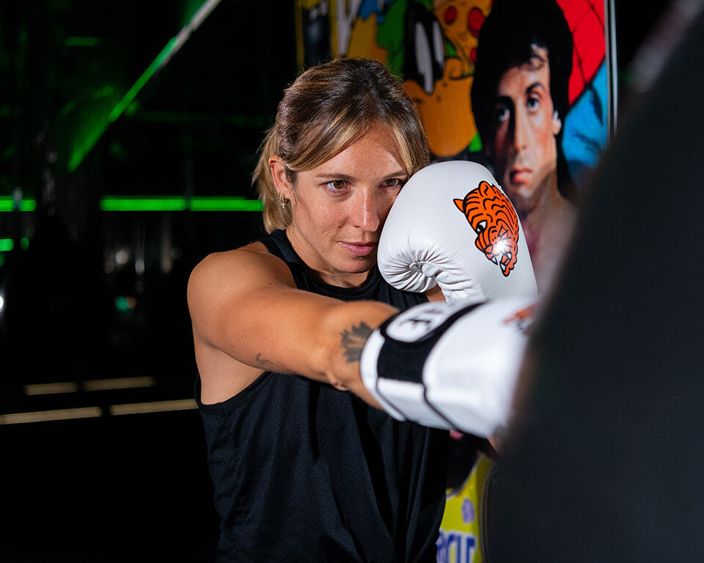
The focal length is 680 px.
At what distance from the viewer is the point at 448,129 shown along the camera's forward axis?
207 centimetres

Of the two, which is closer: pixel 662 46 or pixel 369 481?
pixel 662 46

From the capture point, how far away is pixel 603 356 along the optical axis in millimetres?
396

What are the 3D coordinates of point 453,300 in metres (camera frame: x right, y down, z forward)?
(0.16, 0.03, 1.10)

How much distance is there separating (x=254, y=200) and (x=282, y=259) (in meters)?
5.37

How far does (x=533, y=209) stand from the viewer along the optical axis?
169 cm

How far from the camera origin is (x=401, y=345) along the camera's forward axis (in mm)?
610

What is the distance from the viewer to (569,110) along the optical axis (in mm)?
1551

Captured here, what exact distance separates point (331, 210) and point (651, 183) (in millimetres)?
858

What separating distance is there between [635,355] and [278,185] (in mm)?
1045

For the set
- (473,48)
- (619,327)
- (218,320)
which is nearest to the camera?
(619,327)

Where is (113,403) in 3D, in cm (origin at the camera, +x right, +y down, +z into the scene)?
(-174, 89, 492)

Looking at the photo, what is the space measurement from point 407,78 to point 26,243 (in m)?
2.79

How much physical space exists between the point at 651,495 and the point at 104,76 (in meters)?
6.43

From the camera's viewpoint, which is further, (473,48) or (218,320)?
(473,48)

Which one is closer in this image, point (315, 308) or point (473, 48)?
point (315, 308)

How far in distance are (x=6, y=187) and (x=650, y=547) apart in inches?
286

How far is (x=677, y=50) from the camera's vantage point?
381 millimetres

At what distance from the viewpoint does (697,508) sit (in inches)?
16.0

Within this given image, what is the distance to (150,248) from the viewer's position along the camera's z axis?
6.75 meters

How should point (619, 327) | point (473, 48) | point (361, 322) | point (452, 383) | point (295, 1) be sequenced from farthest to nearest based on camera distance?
point (295, 1)
point (473, 48)
point (361, 322)
point (452, 383)
point (619, 327)

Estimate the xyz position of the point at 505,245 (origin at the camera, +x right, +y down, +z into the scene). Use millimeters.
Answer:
(234, -55, 1028)

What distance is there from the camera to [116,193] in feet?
21.8
